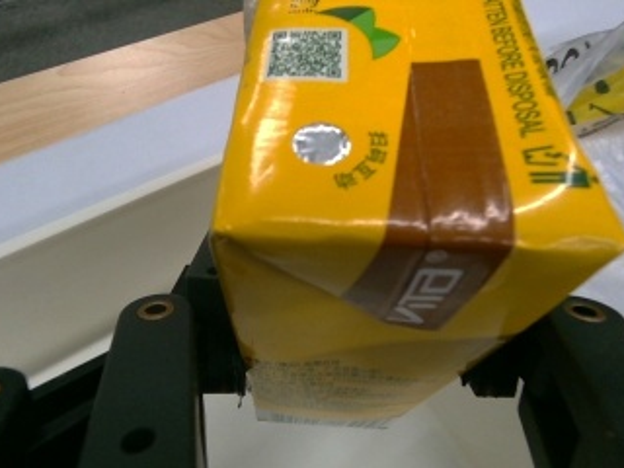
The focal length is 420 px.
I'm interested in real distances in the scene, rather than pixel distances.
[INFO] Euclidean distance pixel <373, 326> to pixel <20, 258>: 119 mm
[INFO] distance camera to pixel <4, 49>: 1083 mm
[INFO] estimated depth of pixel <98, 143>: 239 mm
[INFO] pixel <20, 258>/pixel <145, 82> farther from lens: pixel <145, 82>
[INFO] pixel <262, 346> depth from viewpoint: 72 mm
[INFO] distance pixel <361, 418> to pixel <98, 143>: 210 mm
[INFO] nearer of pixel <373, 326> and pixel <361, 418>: pixel <373, 326>
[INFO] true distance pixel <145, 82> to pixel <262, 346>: 274 mm
